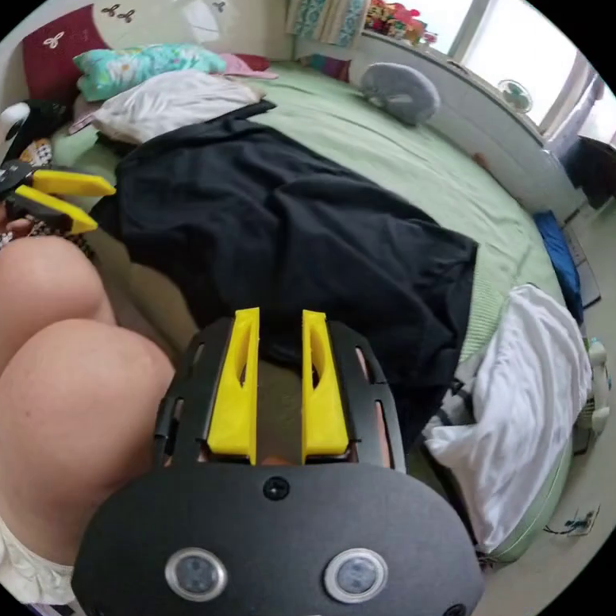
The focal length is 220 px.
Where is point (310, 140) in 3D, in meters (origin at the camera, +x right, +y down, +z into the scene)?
(0.014, -0.340, 0.380)

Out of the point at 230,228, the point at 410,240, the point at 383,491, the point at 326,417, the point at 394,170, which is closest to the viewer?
the point at 383,491

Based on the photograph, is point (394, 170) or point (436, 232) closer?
point (436, 232)

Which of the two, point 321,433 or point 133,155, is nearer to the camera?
point 321,433

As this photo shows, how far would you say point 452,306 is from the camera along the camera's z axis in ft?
0.826

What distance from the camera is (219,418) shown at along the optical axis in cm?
6.2

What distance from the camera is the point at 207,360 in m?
0.079

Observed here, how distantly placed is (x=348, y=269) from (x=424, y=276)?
10.6 cm

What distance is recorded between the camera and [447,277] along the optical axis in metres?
0.272

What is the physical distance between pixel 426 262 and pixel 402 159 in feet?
1.172

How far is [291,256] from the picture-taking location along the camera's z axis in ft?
0.788

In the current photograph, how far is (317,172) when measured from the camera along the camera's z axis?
13.08 inches

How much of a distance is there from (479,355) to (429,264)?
0.133m

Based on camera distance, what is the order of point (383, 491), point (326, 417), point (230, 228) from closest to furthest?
point (383, 491)
point (326, 417)
point (230, 228)

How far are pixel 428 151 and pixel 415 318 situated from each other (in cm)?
74.3

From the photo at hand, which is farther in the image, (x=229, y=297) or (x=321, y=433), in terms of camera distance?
(x=229, y=297)

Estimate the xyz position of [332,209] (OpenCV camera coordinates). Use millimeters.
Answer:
(36, -137, 293)

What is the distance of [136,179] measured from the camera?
243mm

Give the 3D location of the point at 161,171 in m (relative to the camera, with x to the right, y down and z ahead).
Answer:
(-0.220, -0.218, 0.259)

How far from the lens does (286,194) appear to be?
0.287 m

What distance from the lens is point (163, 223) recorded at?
0.227 meters

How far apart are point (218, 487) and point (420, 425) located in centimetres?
20.4

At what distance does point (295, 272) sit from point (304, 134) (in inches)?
14.16
